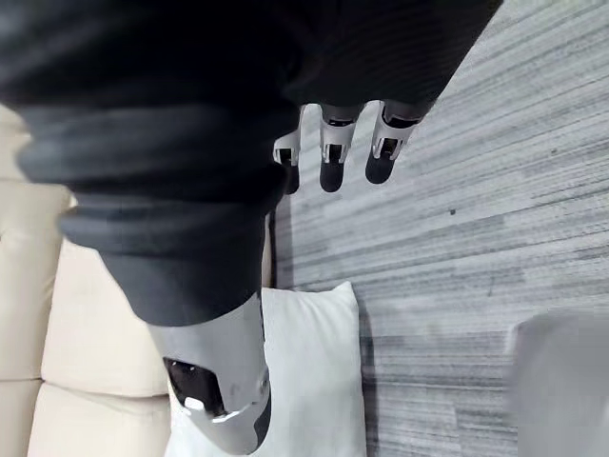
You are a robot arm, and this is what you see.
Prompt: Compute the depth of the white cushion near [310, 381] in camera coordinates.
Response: 50.4 cm

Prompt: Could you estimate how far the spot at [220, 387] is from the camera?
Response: 6.4 cm

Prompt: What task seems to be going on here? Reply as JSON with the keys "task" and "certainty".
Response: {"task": "possibly reaching for or arranging a cushion by the cream upholstery", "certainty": "low"}

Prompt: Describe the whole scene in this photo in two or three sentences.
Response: A robotic hand with a dark, fabric-like covering and silver-and-black fingers fills the upper left of the view. Below it are cream padded upholstery and a white cushion, next to a grey floor with a streaky wood-like pattern. A blurry pale object sits at the lower right edge.

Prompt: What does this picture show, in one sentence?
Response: It shows a close-up of a robotic hand over cream upholstery, a white cushion and a grey streaked floor.

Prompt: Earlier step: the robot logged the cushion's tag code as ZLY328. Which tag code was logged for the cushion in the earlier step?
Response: ZLY328

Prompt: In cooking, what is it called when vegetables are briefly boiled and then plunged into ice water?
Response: Blanching

